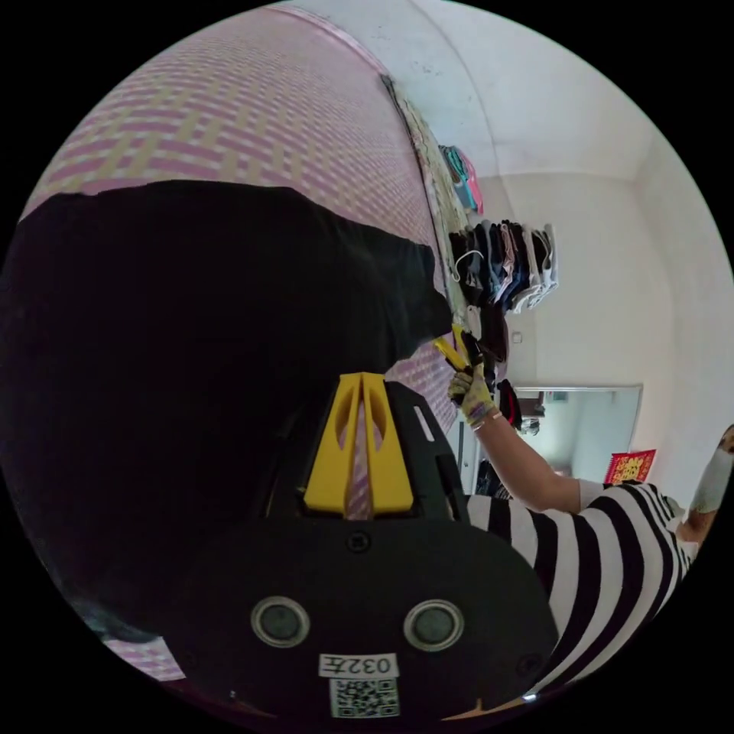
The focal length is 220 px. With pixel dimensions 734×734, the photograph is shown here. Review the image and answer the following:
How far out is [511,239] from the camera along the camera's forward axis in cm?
74.5

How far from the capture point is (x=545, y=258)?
691 millimetres

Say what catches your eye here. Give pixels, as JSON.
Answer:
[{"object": "black pants", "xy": [191, 322]}, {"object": "striped sleeve", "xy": [605, 535]}]
